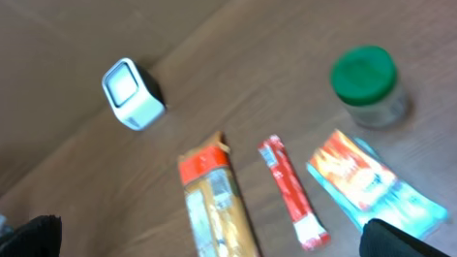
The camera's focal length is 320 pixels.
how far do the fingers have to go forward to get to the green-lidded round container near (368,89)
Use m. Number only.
0.234
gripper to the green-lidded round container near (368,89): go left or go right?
right
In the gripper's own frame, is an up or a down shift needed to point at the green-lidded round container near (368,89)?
down
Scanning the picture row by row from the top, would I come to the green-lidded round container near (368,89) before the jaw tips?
yes
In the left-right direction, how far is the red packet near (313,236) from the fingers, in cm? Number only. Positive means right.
+11.7
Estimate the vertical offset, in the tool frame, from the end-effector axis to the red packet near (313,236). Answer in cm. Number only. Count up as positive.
-20.6
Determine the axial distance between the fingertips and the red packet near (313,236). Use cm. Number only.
20.4
